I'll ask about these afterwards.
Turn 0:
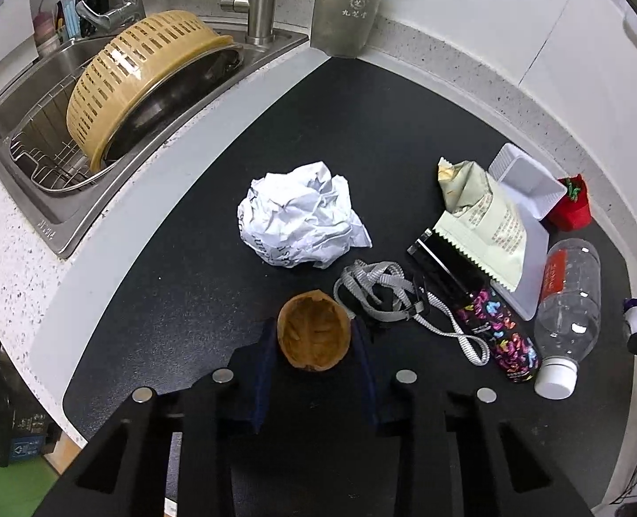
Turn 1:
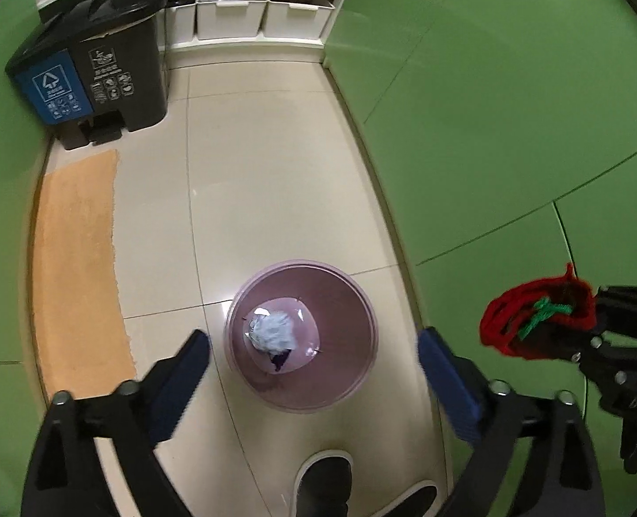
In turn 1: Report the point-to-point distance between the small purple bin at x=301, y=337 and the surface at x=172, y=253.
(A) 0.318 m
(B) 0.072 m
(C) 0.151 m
(A)
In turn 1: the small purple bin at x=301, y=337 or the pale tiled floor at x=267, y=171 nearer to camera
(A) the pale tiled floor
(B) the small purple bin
(B)
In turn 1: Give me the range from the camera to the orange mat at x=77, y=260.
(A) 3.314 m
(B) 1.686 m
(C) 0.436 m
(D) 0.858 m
(C)
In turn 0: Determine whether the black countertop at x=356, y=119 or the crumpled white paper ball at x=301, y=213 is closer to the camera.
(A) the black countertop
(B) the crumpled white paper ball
(B)
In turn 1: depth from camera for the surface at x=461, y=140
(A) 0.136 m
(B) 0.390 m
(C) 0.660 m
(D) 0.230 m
(B)
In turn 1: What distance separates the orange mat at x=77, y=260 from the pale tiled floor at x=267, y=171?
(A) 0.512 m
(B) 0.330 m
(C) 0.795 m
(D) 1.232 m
(A)
